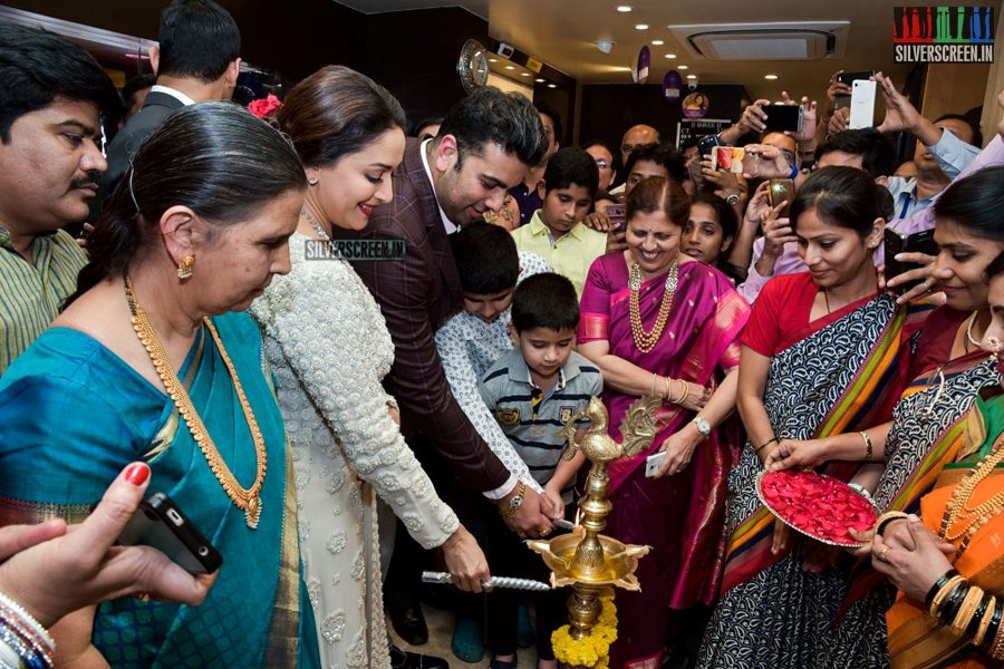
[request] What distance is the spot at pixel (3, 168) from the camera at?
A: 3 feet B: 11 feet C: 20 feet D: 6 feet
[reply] D: 6 feet
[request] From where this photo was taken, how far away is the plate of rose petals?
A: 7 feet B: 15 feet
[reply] A: 7 feet
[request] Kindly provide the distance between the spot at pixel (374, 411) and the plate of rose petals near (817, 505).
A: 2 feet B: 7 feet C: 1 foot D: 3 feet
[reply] D: 3 feet
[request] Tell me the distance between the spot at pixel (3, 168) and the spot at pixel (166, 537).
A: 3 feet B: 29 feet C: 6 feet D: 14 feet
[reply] A: 3 feet
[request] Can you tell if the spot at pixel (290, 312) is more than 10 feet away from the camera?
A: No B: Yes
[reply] A: No
